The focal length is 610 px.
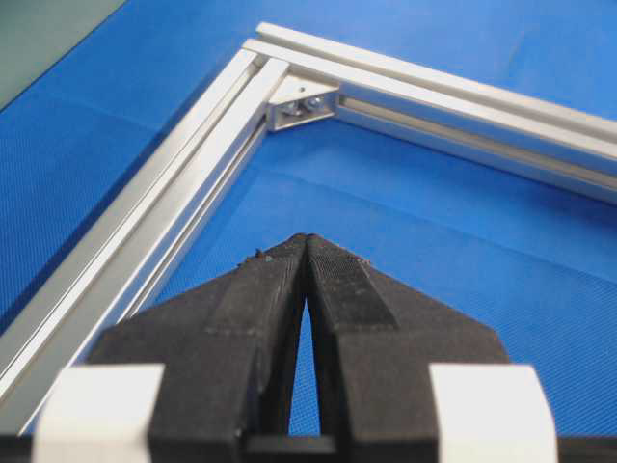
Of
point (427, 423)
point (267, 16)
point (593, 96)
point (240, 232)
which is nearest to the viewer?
point (427, 423)

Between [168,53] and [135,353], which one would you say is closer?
[135,353]

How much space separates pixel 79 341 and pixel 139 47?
0.209m

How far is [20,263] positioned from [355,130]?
0.175m

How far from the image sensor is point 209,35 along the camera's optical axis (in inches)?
14.77

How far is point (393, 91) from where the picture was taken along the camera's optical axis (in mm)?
300

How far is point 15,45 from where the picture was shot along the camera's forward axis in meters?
0.359

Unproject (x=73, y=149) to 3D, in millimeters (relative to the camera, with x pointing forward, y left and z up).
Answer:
(308, 113, 39)

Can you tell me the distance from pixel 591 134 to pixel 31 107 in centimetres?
28.3

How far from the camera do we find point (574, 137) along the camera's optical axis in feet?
0.923

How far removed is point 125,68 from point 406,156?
0.167m

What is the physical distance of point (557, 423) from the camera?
0.750ft

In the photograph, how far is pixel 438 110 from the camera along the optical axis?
11.67 inches

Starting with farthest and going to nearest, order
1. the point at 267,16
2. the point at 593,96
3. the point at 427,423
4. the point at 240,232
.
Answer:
the point at 267,16, the point at 593,96, the point at 240,232, the point at 427,423

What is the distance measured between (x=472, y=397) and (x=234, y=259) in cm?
20.9

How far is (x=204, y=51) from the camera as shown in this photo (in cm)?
36.4

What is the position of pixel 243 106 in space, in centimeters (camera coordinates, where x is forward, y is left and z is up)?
(29.7, 2.6, 5.9)

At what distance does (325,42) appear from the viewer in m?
0.323

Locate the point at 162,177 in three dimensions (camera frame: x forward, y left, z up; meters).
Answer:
(0.267, 0.059, 0.022)

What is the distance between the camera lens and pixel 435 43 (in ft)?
1.249

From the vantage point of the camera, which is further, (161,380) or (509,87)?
(509,87)

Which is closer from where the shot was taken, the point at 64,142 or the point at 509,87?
the point at 64,142

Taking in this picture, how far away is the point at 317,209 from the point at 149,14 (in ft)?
0.620
